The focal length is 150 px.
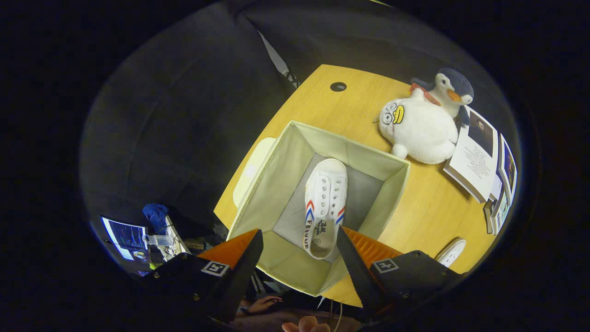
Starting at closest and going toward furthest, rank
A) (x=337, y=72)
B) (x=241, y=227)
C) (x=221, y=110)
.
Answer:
(x=241, y=227) < (x=337, y=72) < (x=221, y=110)

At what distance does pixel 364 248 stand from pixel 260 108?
851 mm

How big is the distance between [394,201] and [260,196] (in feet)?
0.69

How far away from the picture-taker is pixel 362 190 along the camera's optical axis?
320mm

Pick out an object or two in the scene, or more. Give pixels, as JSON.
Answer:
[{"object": "penguin plush", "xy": [454, 91]}]

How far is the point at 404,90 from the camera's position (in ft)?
1.15

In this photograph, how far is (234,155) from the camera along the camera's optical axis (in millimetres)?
787

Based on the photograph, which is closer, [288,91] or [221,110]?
[221,110]

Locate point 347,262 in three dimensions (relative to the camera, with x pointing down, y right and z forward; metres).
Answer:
(0.090, 0.042, 0.104)

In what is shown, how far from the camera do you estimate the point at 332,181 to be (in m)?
0.26

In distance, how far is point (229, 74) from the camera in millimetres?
526

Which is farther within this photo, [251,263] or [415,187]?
[415,187]

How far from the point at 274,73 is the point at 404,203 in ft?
3.08

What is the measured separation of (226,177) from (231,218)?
1.503 ft

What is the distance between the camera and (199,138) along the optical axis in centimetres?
60.5

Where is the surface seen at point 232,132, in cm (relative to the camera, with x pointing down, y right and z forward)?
(-23.6, -34.7, 70.9)

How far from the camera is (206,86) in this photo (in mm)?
489

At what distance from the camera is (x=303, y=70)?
0.65m
